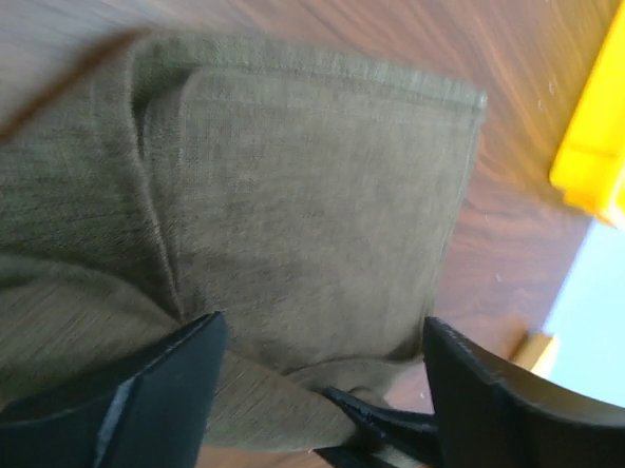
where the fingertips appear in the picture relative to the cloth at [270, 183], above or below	below
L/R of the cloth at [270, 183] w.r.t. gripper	left
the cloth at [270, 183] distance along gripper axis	4.6 centimeters
